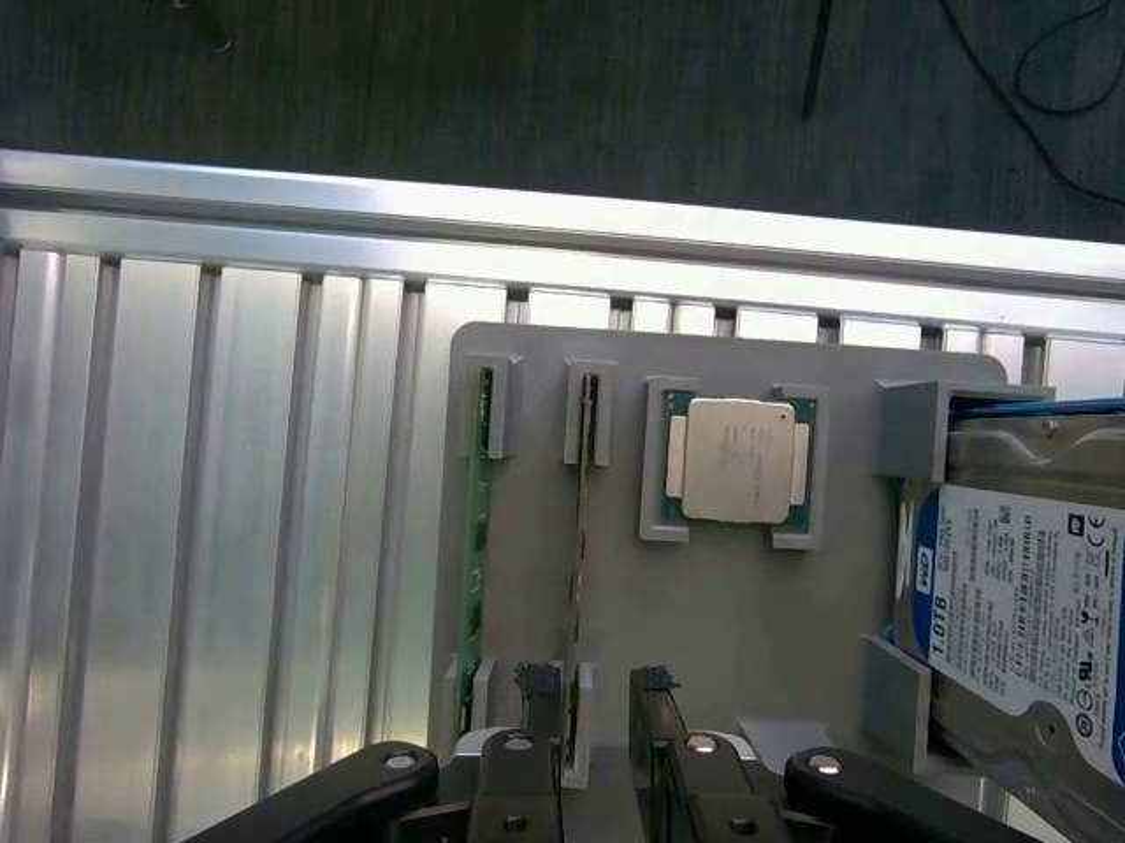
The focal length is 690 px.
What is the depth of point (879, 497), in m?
0.257
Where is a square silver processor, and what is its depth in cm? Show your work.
Position in the image: (739, 461)
Edges: (734, 522), (741, 401)
Apparent span = sqrt((741 - 734)^2 + (522 - 401)^2) = 121 px
True span: about 4.3 cm
Distance from the camera = focal length * true span / apparent span = 690 * 4.3 / 121 = 24.5 cm
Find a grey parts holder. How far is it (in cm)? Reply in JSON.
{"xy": [739, 615], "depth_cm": 25.6}
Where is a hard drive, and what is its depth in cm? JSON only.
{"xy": [1027, 608], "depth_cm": 18.0}
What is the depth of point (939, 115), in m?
1.132
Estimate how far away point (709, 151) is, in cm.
112.1
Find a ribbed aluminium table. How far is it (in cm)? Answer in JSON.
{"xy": [213, 527], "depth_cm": 26.5}
